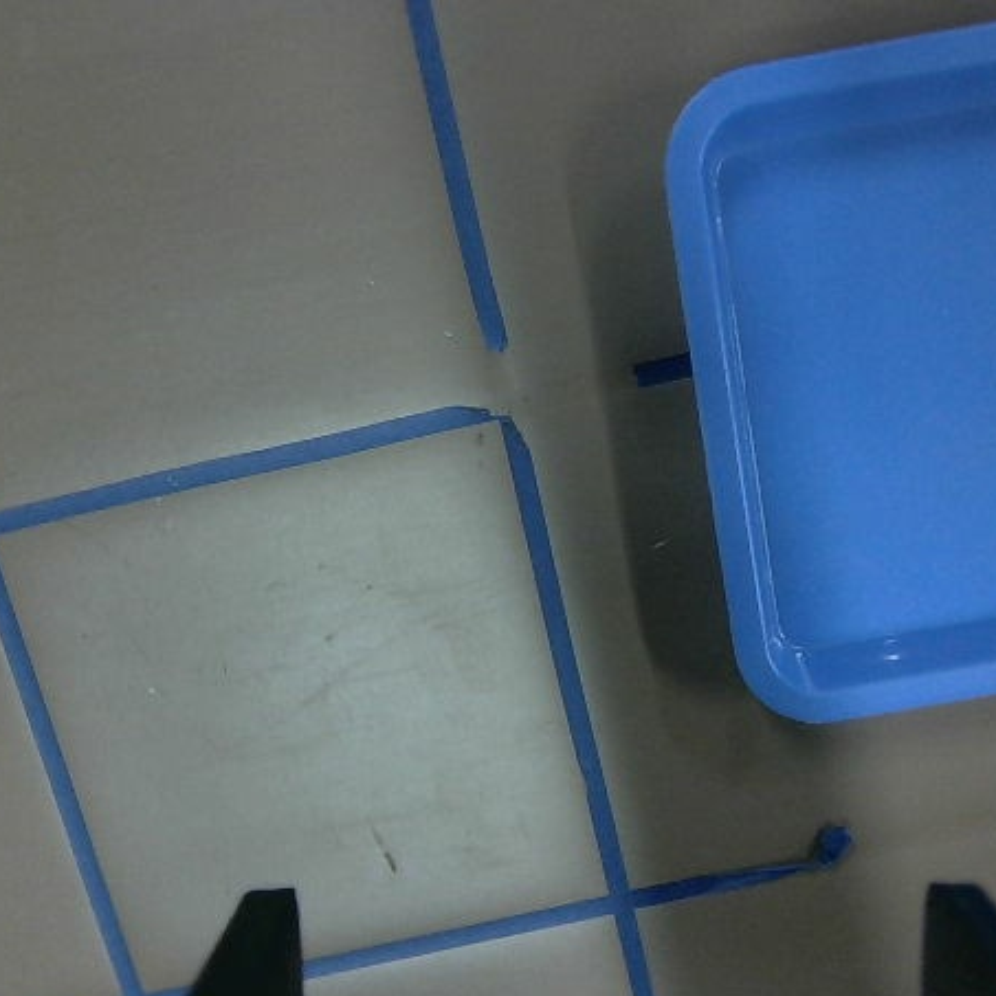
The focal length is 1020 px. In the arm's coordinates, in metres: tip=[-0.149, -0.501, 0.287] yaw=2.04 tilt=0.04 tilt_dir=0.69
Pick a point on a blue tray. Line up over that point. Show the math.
Blue tray: at (955, 242)
Going straight down, the gripper lands at: (565, 562)
Gap right in the image ≈ 0.165 m
Gap up in the image ≈ 0.133 m
Image right, in the arm's axes = (cos(yaw), sin(yaw)) = (cos(2.04), sin(2.04)) = (-0.452, 0.892)
Image up, in the arm's axes = (-sin(yaw), cos(yaw)) = (-0.892, -0.452)
Move = gap right × image right + gap up × image up = 0.165 × (-0.452, 0.892) + 0.133 × (-0.892, -0.452) = (-0.193, 0.087) m
Goal = tip + move = (-0.149, -0.501) + (-0.193, 0.087) = (-0.342, -0.414) m
Length of the move = √((-0.193)² + 0.087²) = 0.212 m
Lined up before moving (within 0.02 m)? 0.212 ≥ 0.02, so no
